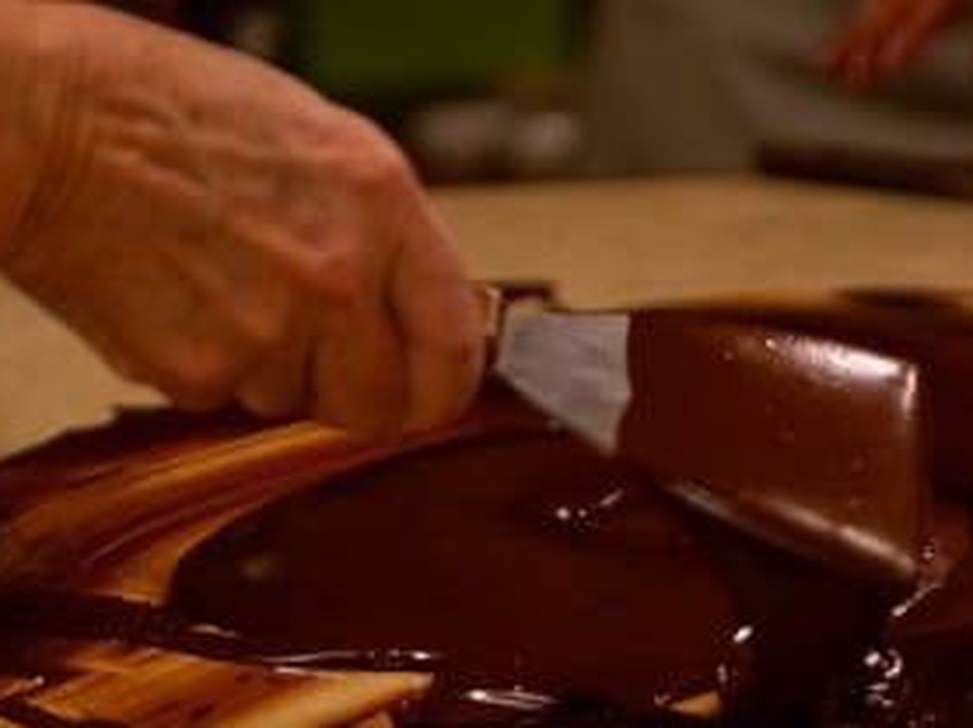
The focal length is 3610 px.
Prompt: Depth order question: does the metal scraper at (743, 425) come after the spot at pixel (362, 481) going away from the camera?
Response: no

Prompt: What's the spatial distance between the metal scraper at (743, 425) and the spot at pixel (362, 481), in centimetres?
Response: The distance is about 18.5 cm.

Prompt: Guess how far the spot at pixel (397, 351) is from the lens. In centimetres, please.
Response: 92.6 cm, roughly.

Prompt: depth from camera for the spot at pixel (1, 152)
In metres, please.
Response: Looks like 0.878 m.

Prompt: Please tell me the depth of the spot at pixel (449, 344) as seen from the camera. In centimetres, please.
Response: 92.0 cm or so.

